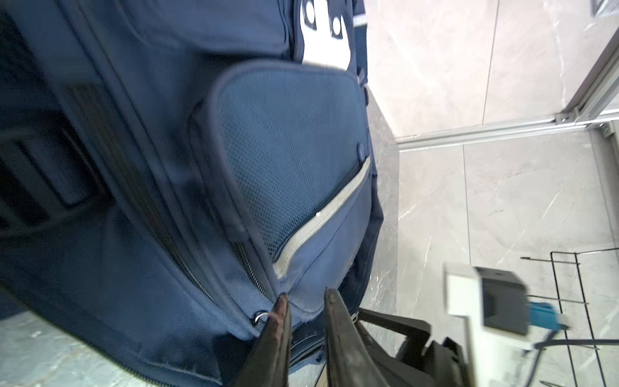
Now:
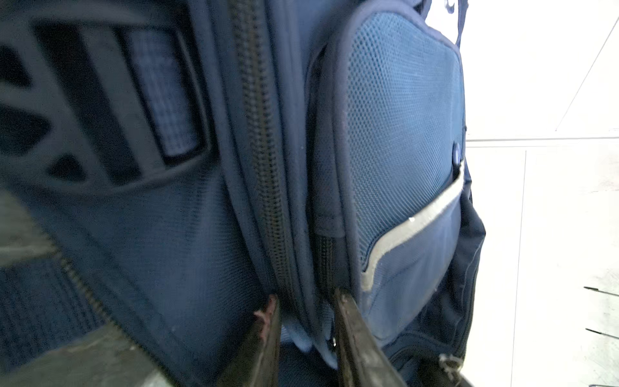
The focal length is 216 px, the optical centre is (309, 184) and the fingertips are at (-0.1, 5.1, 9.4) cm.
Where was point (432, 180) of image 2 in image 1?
[334, 177]
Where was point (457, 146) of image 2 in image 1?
[360, 146]
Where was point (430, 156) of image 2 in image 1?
[329, 160]
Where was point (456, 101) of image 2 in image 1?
[353, 111]
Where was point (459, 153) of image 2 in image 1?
[363, 151]
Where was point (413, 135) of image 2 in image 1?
[305, 149]
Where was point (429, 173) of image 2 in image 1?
[330, 173]
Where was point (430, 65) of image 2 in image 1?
[313, 94]
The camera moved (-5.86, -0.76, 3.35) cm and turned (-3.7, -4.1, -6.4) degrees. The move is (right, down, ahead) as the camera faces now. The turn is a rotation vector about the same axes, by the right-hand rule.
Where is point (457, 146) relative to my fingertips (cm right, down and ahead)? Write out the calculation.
In image 1: (360, 146)
Lens distortion: small
Without the rotation = (360, 146) rotated by (3.7, 4.1, 6.4) degrees = (382, 138)
Shift in x = 382 - 457 = -75 px
Pixels from centre = 382 - 309 = 73 px
Depth = (focal length · move right - pixels from centre · move ahead) / shift = (216 · (-5.86) - 73 · 3.35) / (-75) = (-1265.76 - 244.55) / (-75) = -1510.31 / (-75) = 20.1 cm
Right of the camera ≈ 13.9 cm
Down from the camera ≈ -3.3 cm
Offset = (right, down, depth) - fingertips = (13.9, -3.3, 20.1) - (-0.1, 5.1, 9.4) = (14.0, -8.4, 10.7) cm
Is that point where the fingertips would close? no
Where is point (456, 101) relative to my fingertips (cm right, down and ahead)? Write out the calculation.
In image 1: (353, 111)
Lens distortion: small
Without the rotation = (353, 111) rotated by (3.7, 4.1, 6.4) degrees = (380, 100)
Shift in x = 380 - 456 = -76 px
Pixels from centre = 380 - 309 = 71 px
Depth = (focal length · move right - pixels from centre · move ahead) / shift = (216 · (-5.86) - 71 · 3.35) / (-76) = (-1265.76 - 237.85) / (-76) = -1503.61 / (-76) = 19.8 cm
Right of the camera ≈ 13.5 cm
Down from the camera ≈ -7.2 cm
Offset = (right, down, depth) - fingertips = (13.5, -7.2, 19.8) - (-0.1, 5.1, 9.4) = (13.6, -12.3, 10.4) cm
Is that point where the fingertips would close? no
